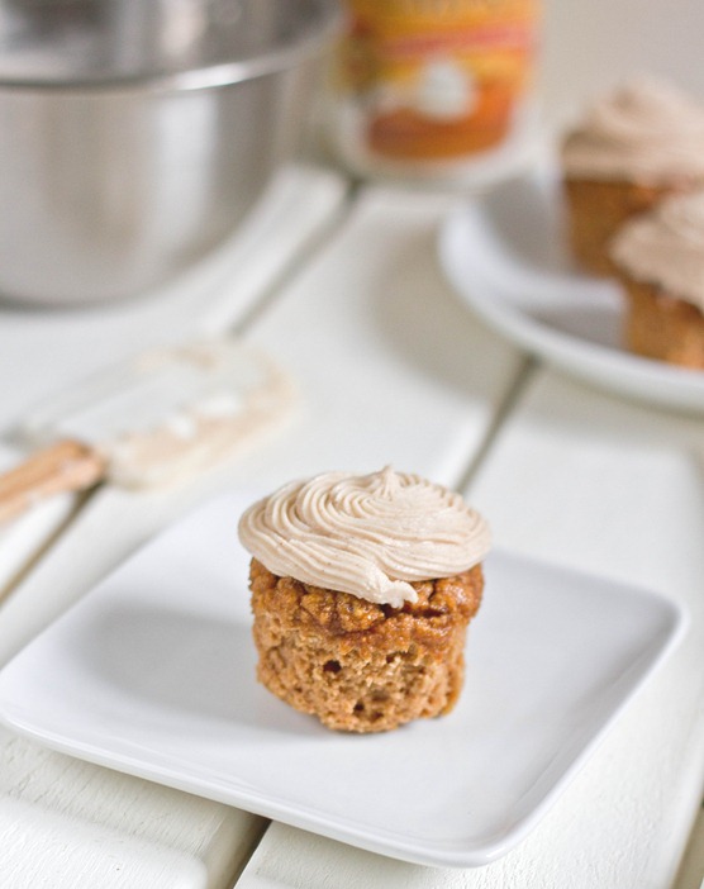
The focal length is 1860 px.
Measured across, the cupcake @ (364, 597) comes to 0.06 m.
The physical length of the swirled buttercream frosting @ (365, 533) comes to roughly 0.06 m.
